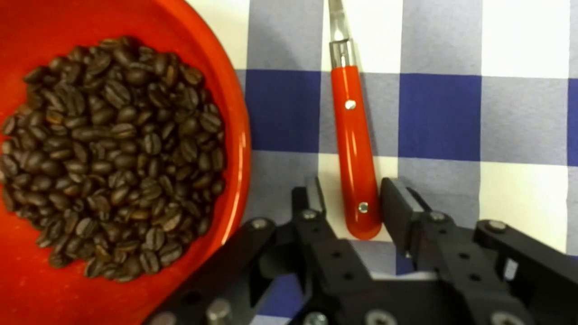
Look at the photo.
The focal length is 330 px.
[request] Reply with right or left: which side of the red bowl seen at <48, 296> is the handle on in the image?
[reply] Right.
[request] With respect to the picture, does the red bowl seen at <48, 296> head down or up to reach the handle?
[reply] Up.
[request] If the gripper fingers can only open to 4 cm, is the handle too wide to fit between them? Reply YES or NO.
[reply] NO.
